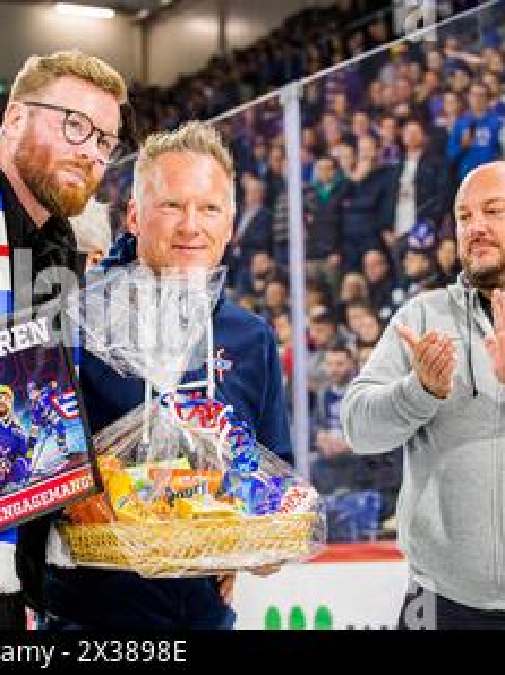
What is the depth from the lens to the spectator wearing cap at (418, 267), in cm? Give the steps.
Edges: (419, 220), (408, 299)
Actual size across the line of sight ≈ 23.0 cm
Size in pixels = sqrt((419 - 408)^2 + (299 - 220)^2) = 80 px
Focal length ≈ 1420 px
Depth = focal length * actual size / size in pixels = 1420 * 23.0 / 80 = 408.2 cm
